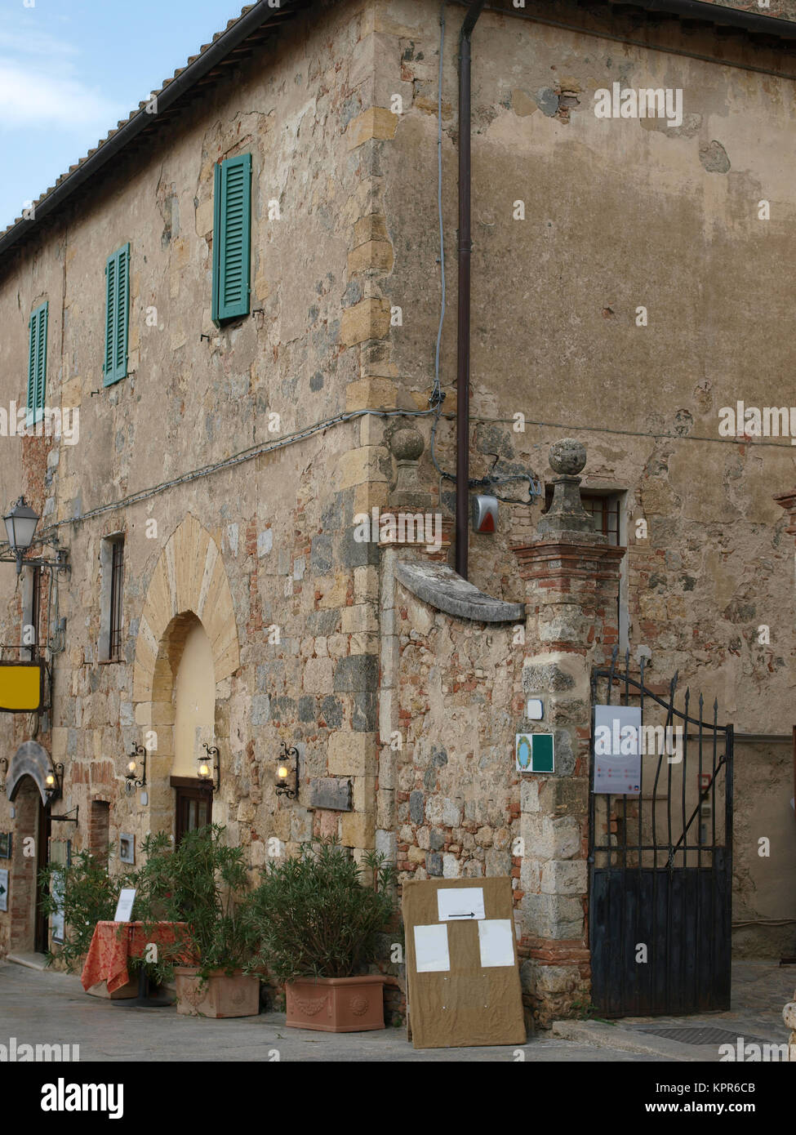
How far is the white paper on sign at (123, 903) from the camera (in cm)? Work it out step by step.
Edge pixels: (128, 888), (121, 922)
Actual span ≈ 27.5 cm
Apparent span = √((128 − 121)² + (922 − 888)²) = 35 px
Focal length ≈ 1470 px
Depth = focal length × actual span ÷ apparent span = 1470 × 27.5 ÷ 35 = 1155.0 cm
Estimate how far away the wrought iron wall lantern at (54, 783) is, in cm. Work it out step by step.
Edge pixels: (55, 763), (52, 802)
Actual span ≈ 41.6 cm
Apparent span = √((55 − 52)² + (802 − 763)²) = 39 px
Depth = focal length × actual span ÷ apparent span = 1470 × 41.6 ÷ 39 = 1568.0 cm
